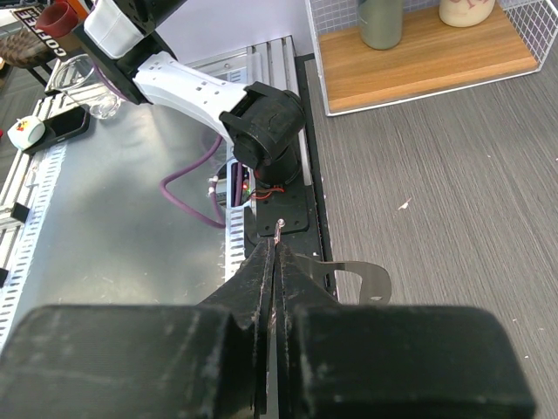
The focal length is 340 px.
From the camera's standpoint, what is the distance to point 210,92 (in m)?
0.41

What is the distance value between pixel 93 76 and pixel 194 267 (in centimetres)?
52.6

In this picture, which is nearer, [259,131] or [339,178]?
[259,131]

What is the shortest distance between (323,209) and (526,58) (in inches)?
14.05

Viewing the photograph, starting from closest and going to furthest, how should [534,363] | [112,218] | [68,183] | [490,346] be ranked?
[490,346], [534,363], [112,218], [68,183]

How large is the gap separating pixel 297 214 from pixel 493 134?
27.8 centimetres

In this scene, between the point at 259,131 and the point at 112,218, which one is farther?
the point at 112,218

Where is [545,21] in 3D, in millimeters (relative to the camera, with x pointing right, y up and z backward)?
(358, 253, -457)

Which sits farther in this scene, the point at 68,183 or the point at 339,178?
the point at 68,183

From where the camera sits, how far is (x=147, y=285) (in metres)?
0.47

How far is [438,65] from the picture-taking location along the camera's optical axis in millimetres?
509

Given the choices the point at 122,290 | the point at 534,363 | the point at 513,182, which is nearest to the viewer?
the point at 534,363

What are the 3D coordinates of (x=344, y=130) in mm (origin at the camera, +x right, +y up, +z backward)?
(97, 118, -511)

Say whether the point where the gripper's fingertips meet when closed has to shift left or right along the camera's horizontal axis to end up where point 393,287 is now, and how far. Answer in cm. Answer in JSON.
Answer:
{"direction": "right", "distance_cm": 13.2}

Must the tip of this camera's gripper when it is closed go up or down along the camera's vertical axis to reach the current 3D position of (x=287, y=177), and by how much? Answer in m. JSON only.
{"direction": "up", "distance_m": 0.060}

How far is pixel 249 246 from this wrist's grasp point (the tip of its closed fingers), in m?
0.31

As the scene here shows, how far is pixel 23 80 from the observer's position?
2.51 meters

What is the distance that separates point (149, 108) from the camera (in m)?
0.65

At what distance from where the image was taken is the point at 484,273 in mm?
368

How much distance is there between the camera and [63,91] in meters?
0.76

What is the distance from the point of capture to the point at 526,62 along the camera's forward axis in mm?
473

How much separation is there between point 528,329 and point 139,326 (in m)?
0.41

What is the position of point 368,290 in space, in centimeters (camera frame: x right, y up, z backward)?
(10.1, -9.3, -39.1)

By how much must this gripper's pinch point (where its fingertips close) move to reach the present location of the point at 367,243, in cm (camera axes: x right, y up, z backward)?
(11.0, -2.4, -27.0)

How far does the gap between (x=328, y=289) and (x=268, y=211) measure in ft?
0.43

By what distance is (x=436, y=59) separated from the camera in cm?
51.6

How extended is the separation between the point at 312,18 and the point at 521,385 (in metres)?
0.56
